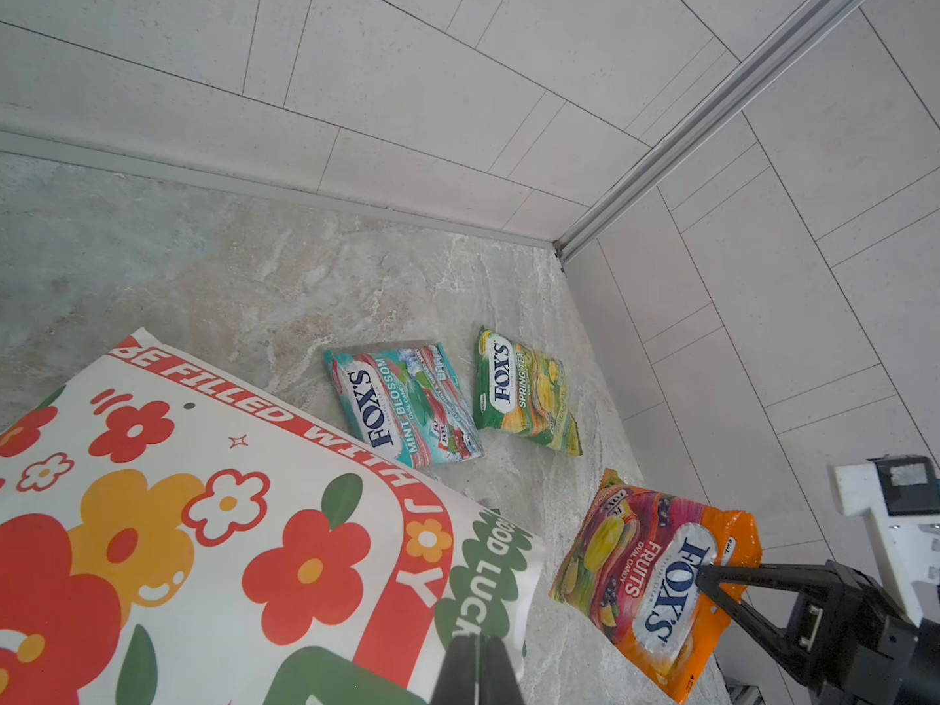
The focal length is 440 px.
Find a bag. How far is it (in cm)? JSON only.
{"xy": [649, 536], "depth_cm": 36.8}
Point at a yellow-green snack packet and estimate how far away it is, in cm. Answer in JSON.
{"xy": [522, 381], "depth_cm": 59.2}
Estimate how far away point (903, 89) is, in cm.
48.5
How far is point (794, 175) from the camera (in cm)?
56.4
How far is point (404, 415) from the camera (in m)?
0.460
